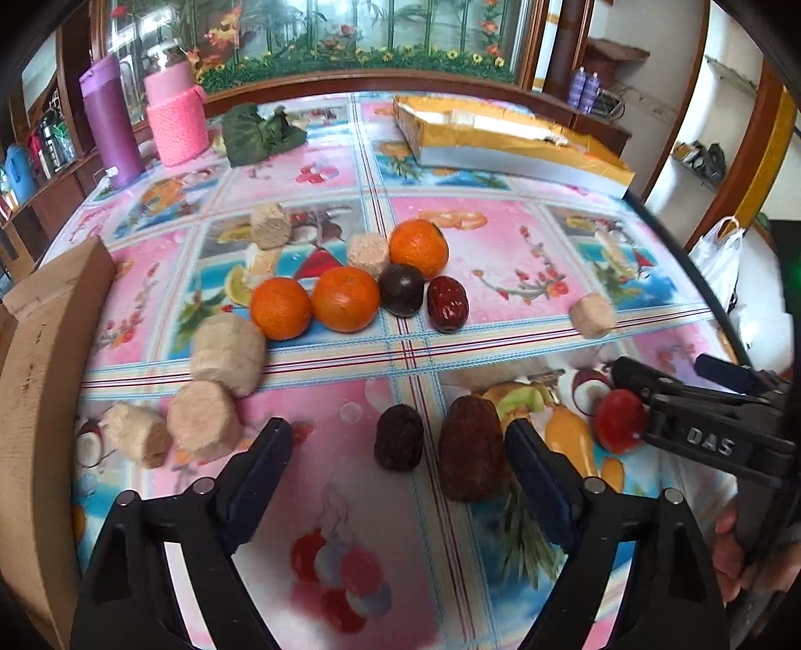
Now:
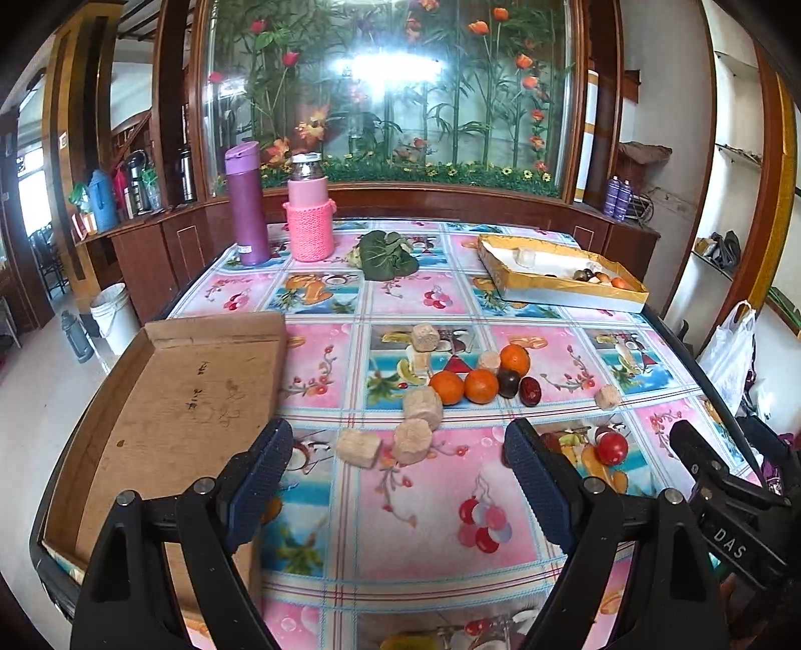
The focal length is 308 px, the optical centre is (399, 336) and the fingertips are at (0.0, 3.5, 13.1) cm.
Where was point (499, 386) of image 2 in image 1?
[380, 296]
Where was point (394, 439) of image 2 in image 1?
[171, 421]
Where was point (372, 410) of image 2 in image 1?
[176, 360]
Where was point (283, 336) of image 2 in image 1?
[97, 272]
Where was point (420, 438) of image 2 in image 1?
[205, 421]
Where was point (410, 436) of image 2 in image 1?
[191, 416]
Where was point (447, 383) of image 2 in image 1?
[272, 300]
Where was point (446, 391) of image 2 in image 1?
[271, 316]
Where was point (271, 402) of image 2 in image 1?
[57, 375]
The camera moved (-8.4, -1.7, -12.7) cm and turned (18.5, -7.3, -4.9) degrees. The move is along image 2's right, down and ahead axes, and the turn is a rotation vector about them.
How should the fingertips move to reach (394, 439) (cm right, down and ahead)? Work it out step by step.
Match in image 1: (171, 421)
Lens distortion: too large to triangulate
Estimated depth ≈ 22.4 cm
Right of the camera ≈ -0.4 cm
Down from the camera ≈ 7.8 cm
From the fingertips = (right, down, depth) - fingertips = (-0.4, 7.8, 22.4) - (0.0, 3.5, 13.1) = (-0.4, 4.3, 9.3) cm
Between the fingers? no
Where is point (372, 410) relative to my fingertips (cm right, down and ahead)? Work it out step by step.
Match in image 1: (176, 360)
Lens distortion: too large to triangulate
Estimated depth ≈ 26.9 cm
Right of the camera = (x - centre x) * depth / focal length = (372 - 399) * 26.9 / 308 = -2.4 cm
Down from the camera = (y - centre y) * depth / focal length = (410 - 336) * 26.9 / 308 = 6.5 cm
From the fingertips = (right, down, depth) - fingertips = (-2.4, 6.5, 26.9) - (0.0, 3.5, 13.1) = (-2.4, 3.0, 13.8) cm
Between the fingers? no
